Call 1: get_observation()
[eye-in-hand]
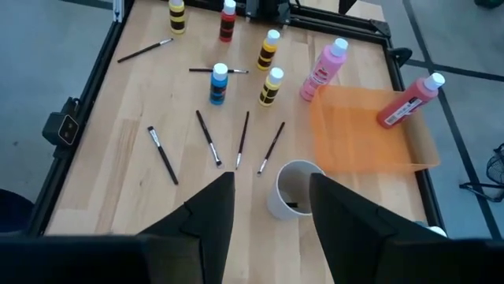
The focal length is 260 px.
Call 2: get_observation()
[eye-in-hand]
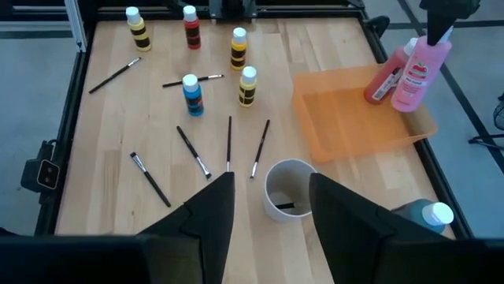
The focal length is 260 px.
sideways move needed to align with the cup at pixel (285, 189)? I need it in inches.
Right 2.0 in
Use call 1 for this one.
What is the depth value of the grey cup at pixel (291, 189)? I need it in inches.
Approx. 18.9 in
